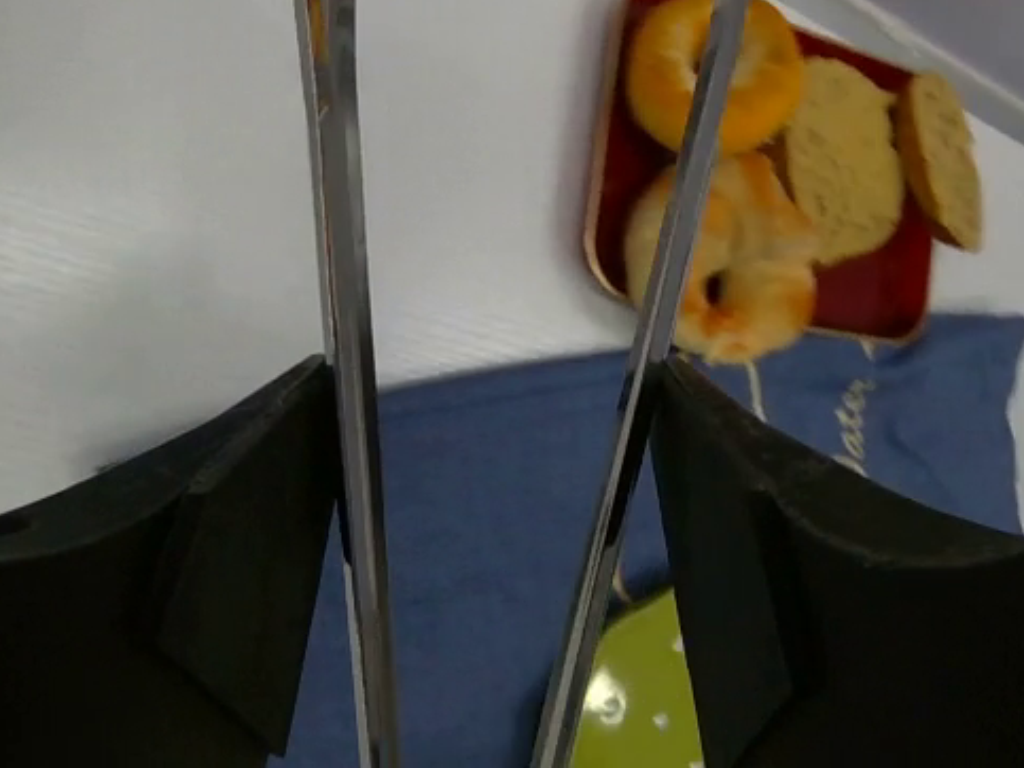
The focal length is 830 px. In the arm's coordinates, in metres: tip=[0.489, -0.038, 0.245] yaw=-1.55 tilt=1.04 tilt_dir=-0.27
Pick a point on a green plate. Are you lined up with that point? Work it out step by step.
Green plate: pixel (639, 722)
Spot straight below the gripper: (287, 351)
Error right in the image ≈ 0.173 m
Error up in the image ≈ -0.190 m
Image right, in the arm's axes = (cos(yaw), sin(yaw)) = (cos(-1.55), sin(-1.55)) = (0.021, -1.000)
Image up, in the arm's axes = (-sin(yaw), cos(yaw)) = (1.000, 0.021)
Move = error right · image right + error up · image up = 0.173 · (0.021, -1.000) + (-0.190) · (1.000, 0.021) = (-0.186, -0.177) m
Target = tip + move = (0.489, -0.038) + (-0.186, -0.177) = (0.303, -0.215) m
Length of the move = √((-0.186)² + (-0.177)²) = 0.257 m
Lined up (within 0.02 m)? 0.257 ≥ 0.02, so no
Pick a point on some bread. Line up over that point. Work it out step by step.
Bread: pixel (931, 117)
Spot straight below the gripper: (287, 351)
Error right in the image ≈ 0.349 m
Error up in the image ≈ 0.127 m
Image right, in the arm's axes = (cos(yaw), sin(yaw)) = (cos(-1.55), sin(-1.55)) = (0.021, -1.000)
Image up, in the arm's axes = (-sin(yaw), cos(yaw)) = (1.000, 0.021)
Move = error right · image right + error up · image up = 0.349 · (0.021, -1.000) + 0.127 · (1.000, 0.021) = (0.134, -0.346) m
Target = tip + move = (0.489, -0.038) + (0.134, -0.346) = (0.623, -0.384) m
Length of the move = √(0.134² + (-0.346)²) = 0.371 m
Lined up to begin with (within 0.02 m)? 0.371 ≥ 0.02, so no
